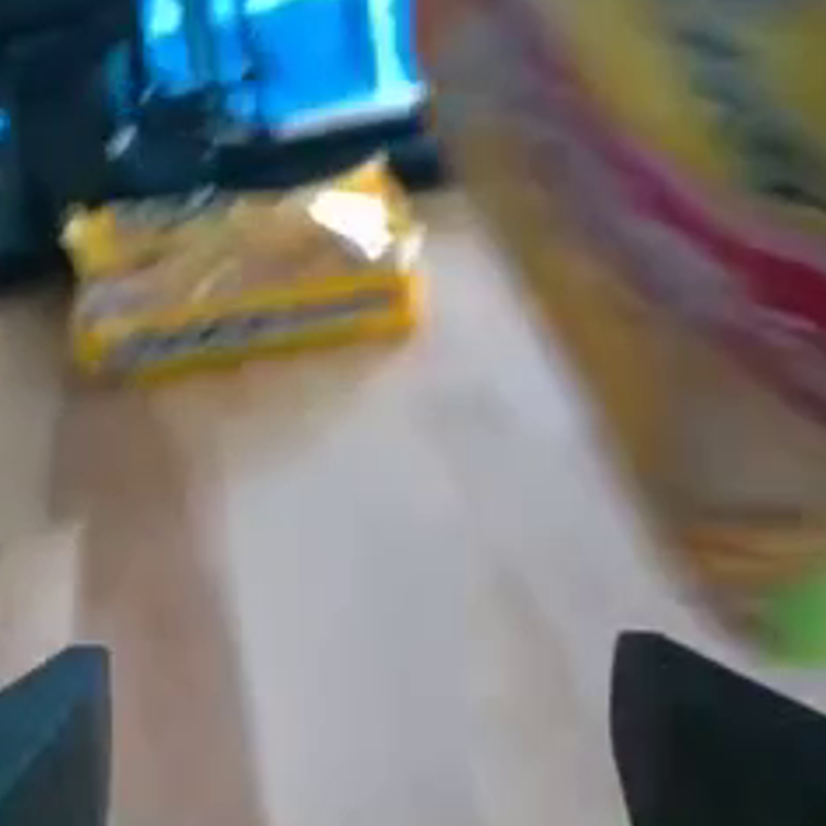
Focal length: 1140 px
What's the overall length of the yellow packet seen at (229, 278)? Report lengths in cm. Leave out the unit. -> 12.4
